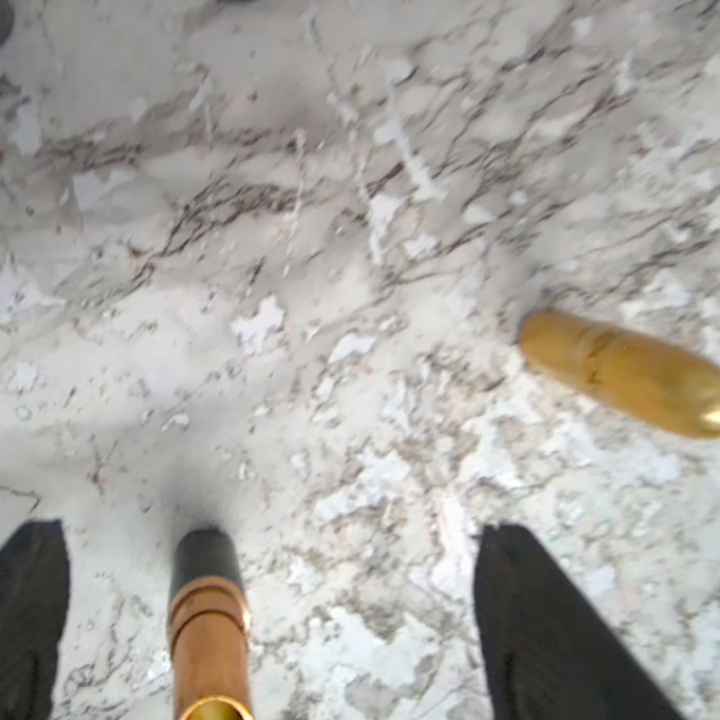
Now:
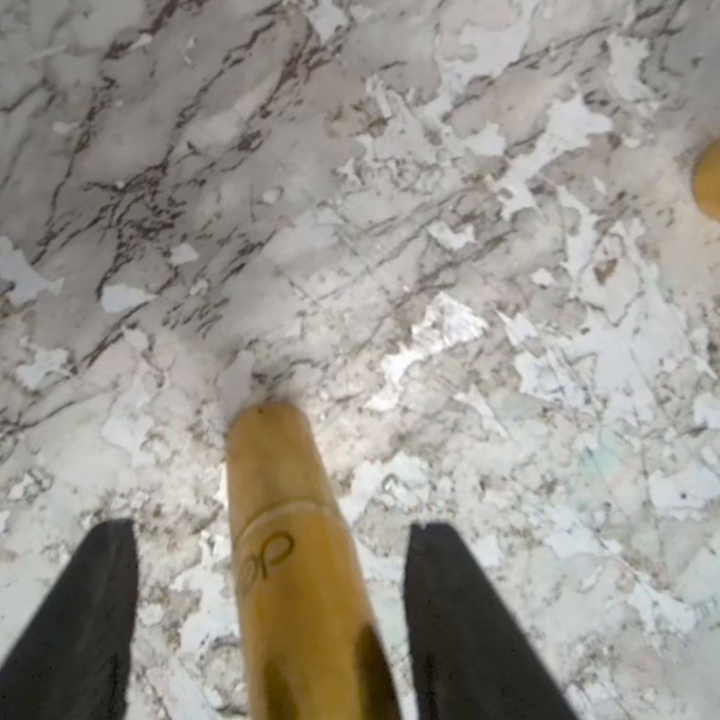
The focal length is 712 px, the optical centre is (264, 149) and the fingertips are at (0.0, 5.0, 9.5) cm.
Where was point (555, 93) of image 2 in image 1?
out of view
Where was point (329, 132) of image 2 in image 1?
[614, 148]
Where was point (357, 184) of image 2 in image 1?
[625, 184]
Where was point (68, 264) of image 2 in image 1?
[451, 185]
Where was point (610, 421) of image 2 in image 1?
out of view
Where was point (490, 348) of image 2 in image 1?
[689, 316]
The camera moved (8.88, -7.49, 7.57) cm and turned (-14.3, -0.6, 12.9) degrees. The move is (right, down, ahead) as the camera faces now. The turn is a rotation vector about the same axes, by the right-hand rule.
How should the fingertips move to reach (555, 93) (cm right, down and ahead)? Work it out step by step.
In image 1: out of view, so can't triangulate
Depth: about 13.7 cm
Right of the camera = (x - centre x) * depth / focal length = (555 - 264) * 13.7 / 712 = 5.6 cm
Down from the camera = (y - centre y) * depth / focal length = (93 - 149) * 13.7 / 712 = -1.1 cm
Offset = (right, down, depth) - fingertips = (5.6, -1.1, 13.7) - (0.0, 5.0, 9.5) = (5.6, -6.1, 4.2) cm
If I closed now, would that point be between the fingertips? no
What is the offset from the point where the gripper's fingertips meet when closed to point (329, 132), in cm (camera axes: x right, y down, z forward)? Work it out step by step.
In image 1: (614, 148)
Lens distortion: small
Corrected for the turn = (614, 148) rotated by (14.3, 0.6, -12.9) degrees = (610, -117)
Parallax in x = 610 - 329 = 281 px
Pixels from centre = 610 - 264 = 346 px
Depth = (focal length * move right - pixels from centre * move ahead) / parallax = (712 * 8.88 - 346 * 7.57) / 281 = (6322.56 - 2619.22) / 281 = 3703.34 / 281 = 13.2 cm
Right of the camera = (x - centre x) * depth / focal length = (329 - 264) * 13.2 / 712 = 1.2 cm
Down from the camera = (y - centre y) * depth / focal length = (132 - 149) * 13.2 / 712 = -0.3 cm
Offset = (right, down, depth) - fingertips = (1.2, -0.3, 13.2) - (0.0, 5.0, 9.5) = (1.2, -5.3, 3.7) cm
If I closed now, would that point be between the fingertips? no
